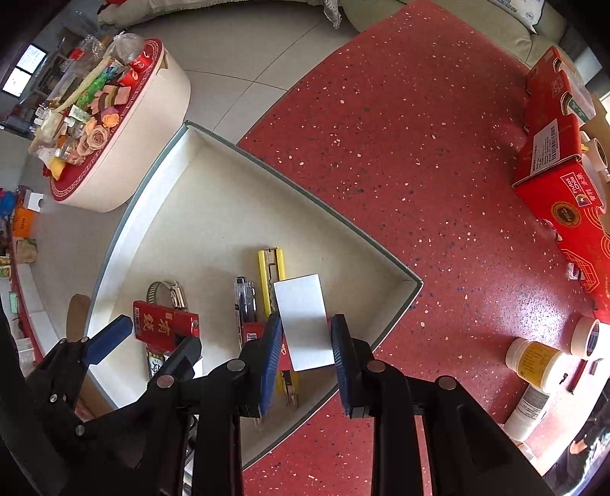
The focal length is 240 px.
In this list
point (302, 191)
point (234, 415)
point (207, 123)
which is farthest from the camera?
point (207, 123)

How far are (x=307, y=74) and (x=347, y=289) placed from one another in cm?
19.7

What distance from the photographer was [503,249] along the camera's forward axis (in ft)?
0.488

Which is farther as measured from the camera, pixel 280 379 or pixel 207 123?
pixel 207 123

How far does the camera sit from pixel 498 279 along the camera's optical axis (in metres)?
0.149

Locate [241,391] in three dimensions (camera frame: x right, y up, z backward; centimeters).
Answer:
(-2.2, -4.4, -6.8)

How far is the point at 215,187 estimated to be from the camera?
171 mm

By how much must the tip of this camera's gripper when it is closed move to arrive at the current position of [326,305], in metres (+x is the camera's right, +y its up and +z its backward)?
(0.013, 0.005, -0.031)

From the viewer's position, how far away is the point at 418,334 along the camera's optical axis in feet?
0.518

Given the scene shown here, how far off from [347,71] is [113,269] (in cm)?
28.4

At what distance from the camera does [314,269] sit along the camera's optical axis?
16.2 cm

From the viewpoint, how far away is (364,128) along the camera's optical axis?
0.542 ft

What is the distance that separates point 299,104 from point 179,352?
0.209 metres

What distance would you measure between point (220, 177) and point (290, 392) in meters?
0.176

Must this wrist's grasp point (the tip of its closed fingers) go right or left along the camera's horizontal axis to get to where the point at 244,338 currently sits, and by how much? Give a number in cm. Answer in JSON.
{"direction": "left", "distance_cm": 4.1}

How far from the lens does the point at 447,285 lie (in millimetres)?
156

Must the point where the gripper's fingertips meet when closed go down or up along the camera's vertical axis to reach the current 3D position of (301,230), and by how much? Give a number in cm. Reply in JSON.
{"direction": "up", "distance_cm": 5.7}

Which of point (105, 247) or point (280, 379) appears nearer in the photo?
point (280, 379)

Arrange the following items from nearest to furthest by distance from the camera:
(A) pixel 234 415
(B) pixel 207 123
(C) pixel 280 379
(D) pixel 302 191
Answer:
1. (A) pixel 234 415
2. (D) pixel 302 191
3. (C) pixel 280 379
4. (B) pixel 207 123

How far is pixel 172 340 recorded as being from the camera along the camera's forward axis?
14.6 centimetres

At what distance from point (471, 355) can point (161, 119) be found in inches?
38.00

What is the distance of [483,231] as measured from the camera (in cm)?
15.2

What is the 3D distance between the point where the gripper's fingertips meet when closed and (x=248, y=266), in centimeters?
6.6

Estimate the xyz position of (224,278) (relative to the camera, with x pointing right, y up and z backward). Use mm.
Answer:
(-62, -14, -168)

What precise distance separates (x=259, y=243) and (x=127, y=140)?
73.0 centimetres

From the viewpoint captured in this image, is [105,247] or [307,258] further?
[105,247]

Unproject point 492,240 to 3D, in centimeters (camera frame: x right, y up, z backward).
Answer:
(15.4, 1.6, -15.1)
